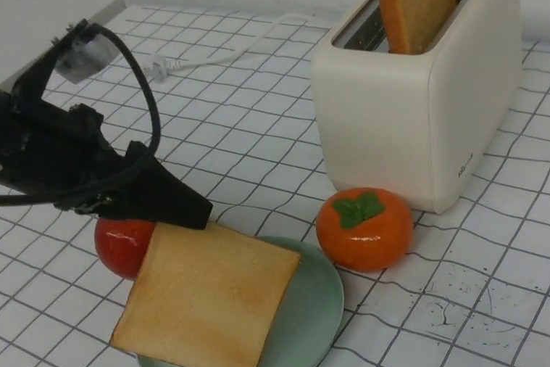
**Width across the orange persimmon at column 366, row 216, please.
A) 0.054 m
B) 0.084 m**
B

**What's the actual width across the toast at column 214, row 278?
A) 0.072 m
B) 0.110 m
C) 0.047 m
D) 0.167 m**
B

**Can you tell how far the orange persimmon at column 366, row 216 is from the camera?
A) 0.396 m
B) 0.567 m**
B

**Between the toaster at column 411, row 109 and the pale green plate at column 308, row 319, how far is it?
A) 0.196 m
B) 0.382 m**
A

